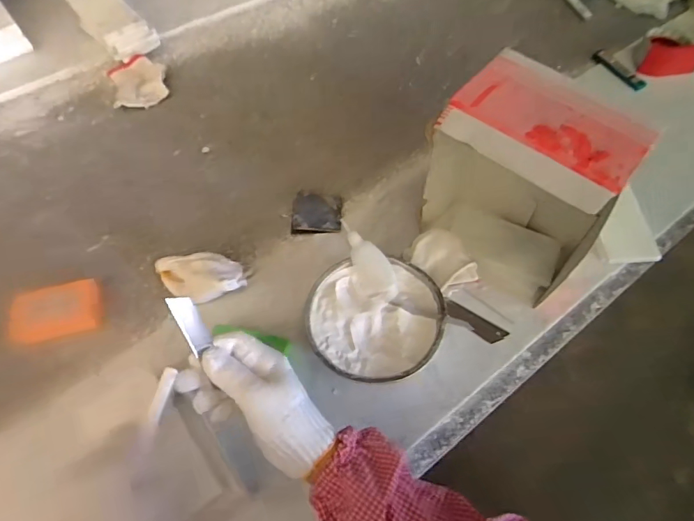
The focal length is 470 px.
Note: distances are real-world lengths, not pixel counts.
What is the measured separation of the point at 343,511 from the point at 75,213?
0.585 m

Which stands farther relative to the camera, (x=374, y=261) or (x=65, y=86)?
(x=65, y=86)

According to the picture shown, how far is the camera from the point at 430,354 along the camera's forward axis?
0.534 metres

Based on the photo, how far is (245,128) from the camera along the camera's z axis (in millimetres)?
815

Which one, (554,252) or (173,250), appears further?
(173,250)

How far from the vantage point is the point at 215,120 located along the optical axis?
2.721ft

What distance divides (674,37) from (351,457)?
3.405 ft

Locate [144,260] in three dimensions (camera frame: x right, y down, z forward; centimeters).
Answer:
(-28.1, 0.0, 67.9)

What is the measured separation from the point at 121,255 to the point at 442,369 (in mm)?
467

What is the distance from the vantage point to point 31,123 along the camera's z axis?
32.13 inches

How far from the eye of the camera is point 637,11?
1018 millimetres

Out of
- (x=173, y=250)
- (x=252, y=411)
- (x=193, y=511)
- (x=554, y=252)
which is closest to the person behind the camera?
(x=252, y=411)

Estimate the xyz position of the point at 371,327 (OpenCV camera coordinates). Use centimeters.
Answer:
(3.0, 8.0, 56.0)

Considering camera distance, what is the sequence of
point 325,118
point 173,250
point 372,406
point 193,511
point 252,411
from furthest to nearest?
point 325,118, point 173,250, point 372,406, point 193,511, point 252,411

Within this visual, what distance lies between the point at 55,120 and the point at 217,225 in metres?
0.369

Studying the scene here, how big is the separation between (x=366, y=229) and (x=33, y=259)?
1.510 ft

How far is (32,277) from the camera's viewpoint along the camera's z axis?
66.0 centimetres

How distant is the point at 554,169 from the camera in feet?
1.373

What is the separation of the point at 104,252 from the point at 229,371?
1.255ft

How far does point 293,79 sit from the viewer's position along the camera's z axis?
870 mm

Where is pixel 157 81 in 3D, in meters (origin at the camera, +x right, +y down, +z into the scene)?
(-0.327, -0.312, 0.843)

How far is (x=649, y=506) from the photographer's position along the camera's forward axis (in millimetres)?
1321

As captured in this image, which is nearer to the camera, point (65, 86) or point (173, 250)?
point (173, 250)
